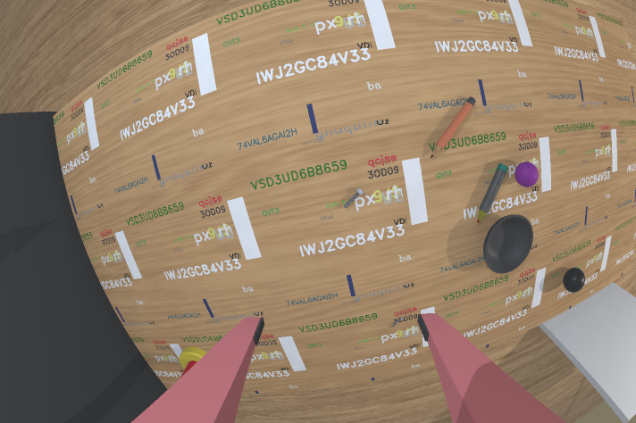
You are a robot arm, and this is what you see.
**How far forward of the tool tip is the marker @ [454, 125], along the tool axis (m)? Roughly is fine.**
For the fingertips to be even with the marker @ [454, 125], the arm must advance 0.28 meters.

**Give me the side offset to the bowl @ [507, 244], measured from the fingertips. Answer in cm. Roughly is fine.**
The TCP must translate sideways to align with the bowl @ [507, 244], by 31 centimeters right.

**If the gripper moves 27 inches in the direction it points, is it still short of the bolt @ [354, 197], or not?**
no

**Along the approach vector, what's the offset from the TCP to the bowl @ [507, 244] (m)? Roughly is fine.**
Only counting the approach direction, the bowl @ [507, 244] is forward of the fingertip plane by 0.29 meters.

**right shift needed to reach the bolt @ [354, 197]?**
yes

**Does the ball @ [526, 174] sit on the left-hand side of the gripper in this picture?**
no

